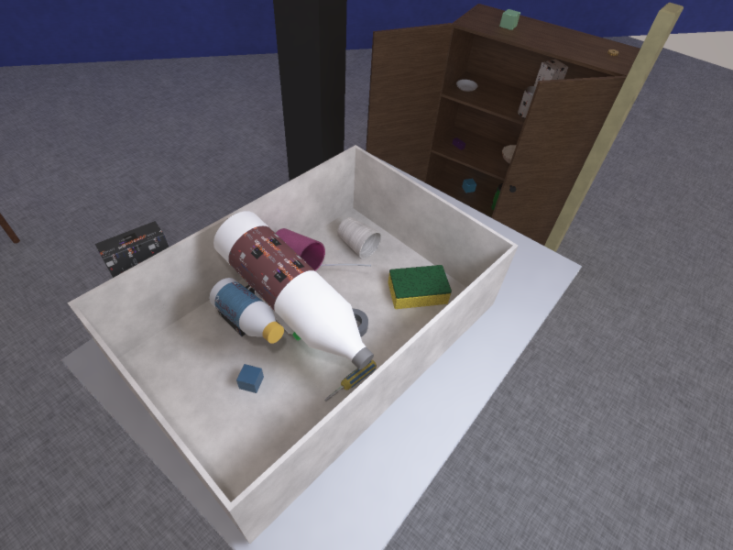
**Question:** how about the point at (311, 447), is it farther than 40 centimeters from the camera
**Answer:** Yes

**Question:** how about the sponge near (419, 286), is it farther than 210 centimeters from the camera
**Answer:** No

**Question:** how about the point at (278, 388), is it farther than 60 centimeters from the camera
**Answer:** Yes

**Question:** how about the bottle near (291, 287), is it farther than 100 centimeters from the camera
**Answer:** No

